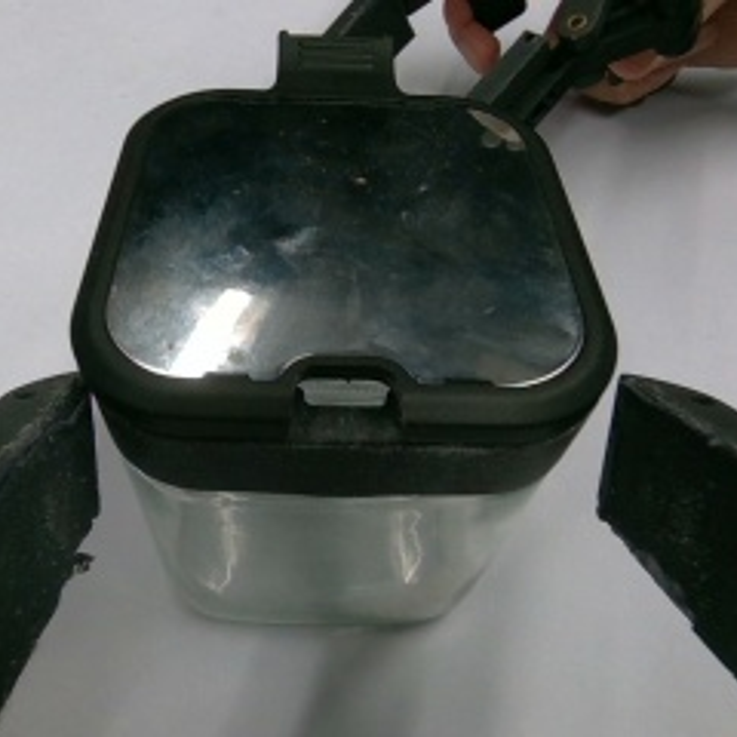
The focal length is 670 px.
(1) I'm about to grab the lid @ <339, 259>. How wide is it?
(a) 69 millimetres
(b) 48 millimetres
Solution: a
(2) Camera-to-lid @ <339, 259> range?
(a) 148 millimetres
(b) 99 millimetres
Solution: b
